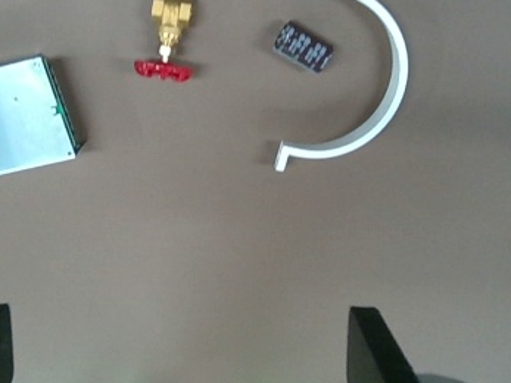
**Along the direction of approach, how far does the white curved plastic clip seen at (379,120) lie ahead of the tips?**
14.2 in

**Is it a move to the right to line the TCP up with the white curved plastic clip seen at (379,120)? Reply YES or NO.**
YES

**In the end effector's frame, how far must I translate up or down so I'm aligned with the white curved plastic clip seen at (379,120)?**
up by 1.3 in

